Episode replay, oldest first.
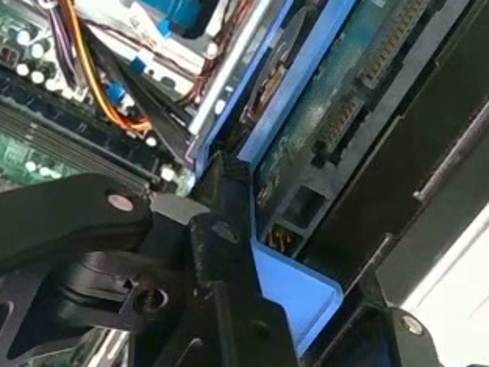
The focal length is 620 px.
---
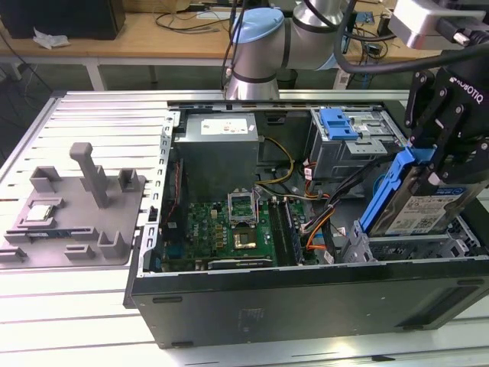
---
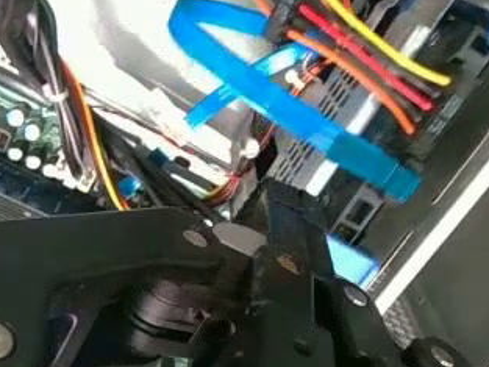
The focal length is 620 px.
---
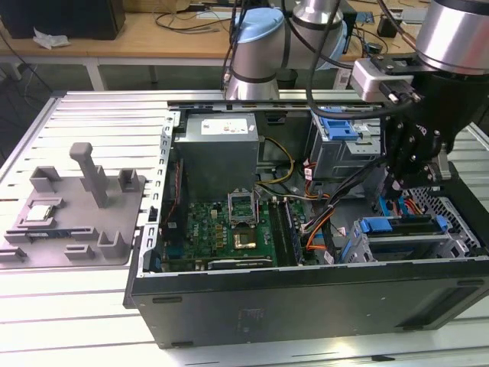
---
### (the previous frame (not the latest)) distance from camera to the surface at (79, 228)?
103 mm.

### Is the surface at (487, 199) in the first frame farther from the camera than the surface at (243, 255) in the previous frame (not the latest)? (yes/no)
Yes.

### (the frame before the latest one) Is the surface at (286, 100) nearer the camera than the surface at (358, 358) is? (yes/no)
No.

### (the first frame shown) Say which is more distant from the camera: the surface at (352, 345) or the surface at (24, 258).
The surface at (352, 345).

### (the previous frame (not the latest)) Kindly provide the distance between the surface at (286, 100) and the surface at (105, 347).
77 mm.

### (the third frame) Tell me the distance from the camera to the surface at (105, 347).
109 mm.

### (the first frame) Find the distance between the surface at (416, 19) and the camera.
121 mm.

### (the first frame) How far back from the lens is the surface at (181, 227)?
121 mm.

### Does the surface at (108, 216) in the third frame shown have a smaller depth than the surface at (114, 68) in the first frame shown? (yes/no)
Yes.

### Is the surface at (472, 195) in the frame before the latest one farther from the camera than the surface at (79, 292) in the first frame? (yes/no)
Yes.

